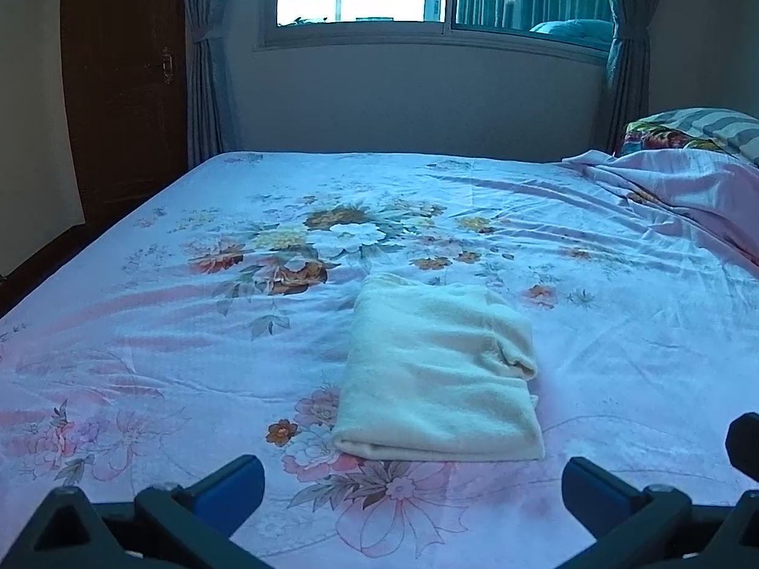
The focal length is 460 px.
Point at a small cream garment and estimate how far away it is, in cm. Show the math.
Pixel: (440, 375)
Edges: (345, 365), (536, 372)
Apparent span = sqrt((536 - 345)^2 + (372 - 365)^2) = 191 px
True span: about 19.4 cm
Depth = focal length * true span / apparent span = 460 * 19.4 / 191 = 46.7 cm
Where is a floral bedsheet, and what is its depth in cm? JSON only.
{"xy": [120, 329], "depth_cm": 54.1}
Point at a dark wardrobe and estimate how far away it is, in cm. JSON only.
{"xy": [120, 90], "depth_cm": 174.5}
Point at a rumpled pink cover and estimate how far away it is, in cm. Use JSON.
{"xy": [735, 206], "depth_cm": 80.0}
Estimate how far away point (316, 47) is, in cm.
171.7
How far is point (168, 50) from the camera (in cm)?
164.5
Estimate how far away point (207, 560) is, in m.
0.066
